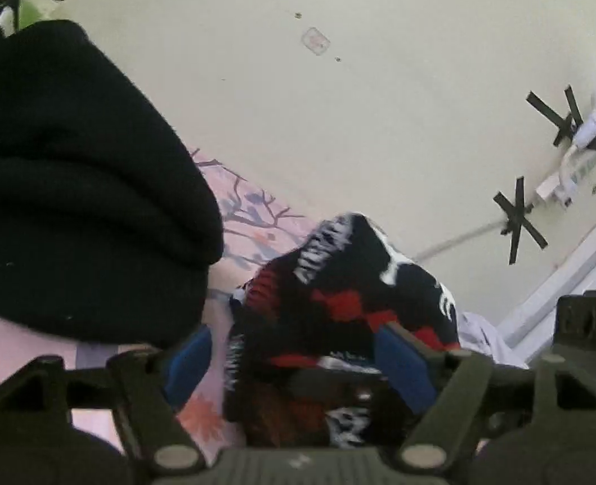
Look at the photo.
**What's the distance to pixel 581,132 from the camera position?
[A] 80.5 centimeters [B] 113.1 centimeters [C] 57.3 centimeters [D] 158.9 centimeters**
[C] 57.3 centimeters

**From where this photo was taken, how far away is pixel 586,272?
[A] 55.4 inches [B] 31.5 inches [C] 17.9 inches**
[B] 31.5 inches

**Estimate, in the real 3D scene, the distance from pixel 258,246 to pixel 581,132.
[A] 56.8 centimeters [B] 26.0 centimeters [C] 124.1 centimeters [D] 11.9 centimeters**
[A] 56.8 centimeters

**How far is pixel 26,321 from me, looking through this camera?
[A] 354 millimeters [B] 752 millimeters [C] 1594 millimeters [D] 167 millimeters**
[D] 167 millimeters

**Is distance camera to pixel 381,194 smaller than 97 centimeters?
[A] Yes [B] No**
[A] Yes

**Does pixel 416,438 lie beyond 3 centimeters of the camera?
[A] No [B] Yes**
[B] Yes

